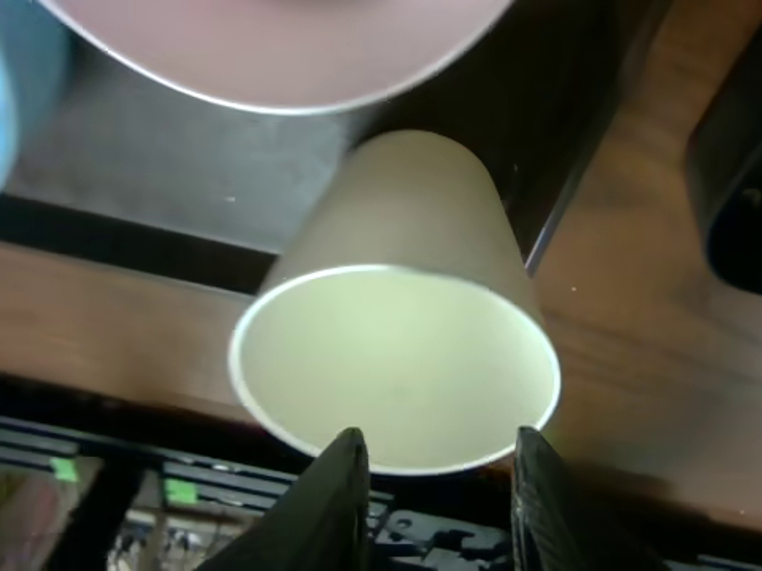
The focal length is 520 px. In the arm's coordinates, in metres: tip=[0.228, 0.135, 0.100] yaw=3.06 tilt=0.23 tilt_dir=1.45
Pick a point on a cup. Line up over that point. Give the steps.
Cup: at (399, 343)
Where the gripper would land: (438, 187)
Offset right in the picture ≈ -0.012 m
Offset up in the picture ≈ -0.035 m
Picture right, in the arm's axes = (cos(yaw), sin(yaw)) = (cos(3.06), sin(3.06)) = (-0.997, 0.082)
Picture up, in the arm's axes = (-sin(yaw), cos(yaw)) = (-0.082, -0.997)
Move = offset right * picture right + offset up * picture up = -0.012 * (-0.997, 0.082) + (-0.035) * (-0.082, -0.997) = (0.015, 0.034) m
Target = tip + move = (0.228, 0.135) + (0.015, 0.034) = (0.243, 0.169) m
Distance to move = sqrt(0.015^2 + 0.034^2) = 0.037 m
Lined up before moving (within 0.02 m)? 0.037 >= 0.02, so no
